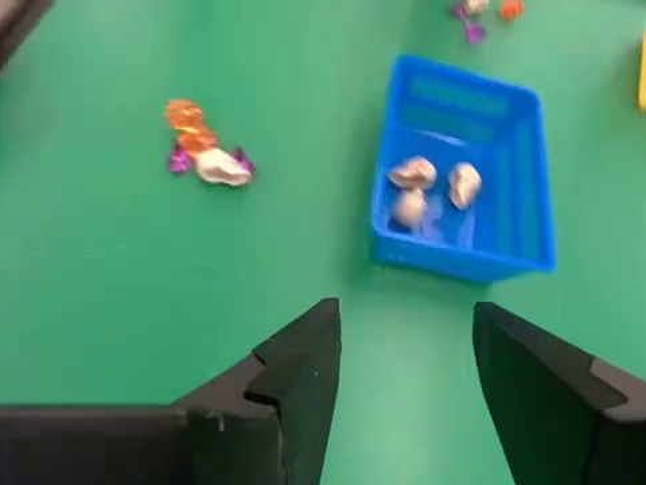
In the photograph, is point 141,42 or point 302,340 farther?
point 141,42

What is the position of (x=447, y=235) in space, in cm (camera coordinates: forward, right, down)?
(31.2, 9.2, -0.5)

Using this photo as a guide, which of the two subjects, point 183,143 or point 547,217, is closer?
point 547,217

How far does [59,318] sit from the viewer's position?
0.252 metres

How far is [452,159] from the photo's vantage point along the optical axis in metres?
0.347

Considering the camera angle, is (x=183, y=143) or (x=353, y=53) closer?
(x=183, y=143)

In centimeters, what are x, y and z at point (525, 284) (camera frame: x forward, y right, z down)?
(30.1, 14.7, 3.1)

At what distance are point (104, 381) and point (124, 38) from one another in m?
0.270

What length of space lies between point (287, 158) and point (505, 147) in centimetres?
17.3

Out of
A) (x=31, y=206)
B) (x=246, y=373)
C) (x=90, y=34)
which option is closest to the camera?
(x=246, y=373)

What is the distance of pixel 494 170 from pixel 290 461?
1.058ft

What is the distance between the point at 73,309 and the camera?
10.08 inches

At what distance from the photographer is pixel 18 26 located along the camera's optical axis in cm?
35.2

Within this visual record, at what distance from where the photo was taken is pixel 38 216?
0.281 m

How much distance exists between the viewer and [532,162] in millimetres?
293

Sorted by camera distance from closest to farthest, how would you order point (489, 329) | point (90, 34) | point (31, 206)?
1. point (489, 329)
2. point (31, 206)
3. point (90, 34)

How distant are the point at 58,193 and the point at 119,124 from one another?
6.5cm

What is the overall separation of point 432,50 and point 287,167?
0.674 feet

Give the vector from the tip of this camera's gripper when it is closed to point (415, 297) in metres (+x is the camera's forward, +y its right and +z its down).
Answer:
(0.179, 0.040, 0.017)

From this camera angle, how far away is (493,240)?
30.9 cm

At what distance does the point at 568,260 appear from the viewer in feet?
1.037

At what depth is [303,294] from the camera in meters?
0.278

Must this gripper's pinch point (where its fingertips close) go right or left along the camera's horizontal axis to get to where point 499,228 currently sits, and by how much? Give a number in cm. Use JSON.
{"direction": "right", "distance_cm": 10.9}

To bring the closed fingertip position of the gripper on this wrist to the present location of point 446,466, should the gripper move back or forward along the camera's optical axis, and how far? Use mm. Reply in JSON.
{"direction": "forward", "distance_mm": 128}

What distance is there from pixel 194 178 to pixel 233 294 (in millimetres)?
91

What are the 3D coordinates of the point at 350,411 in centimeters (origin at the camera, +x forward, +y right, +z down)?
(24.5, 1.6, 9.6)

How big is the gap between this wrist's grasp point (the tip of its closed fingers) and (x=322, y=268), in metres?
0.182
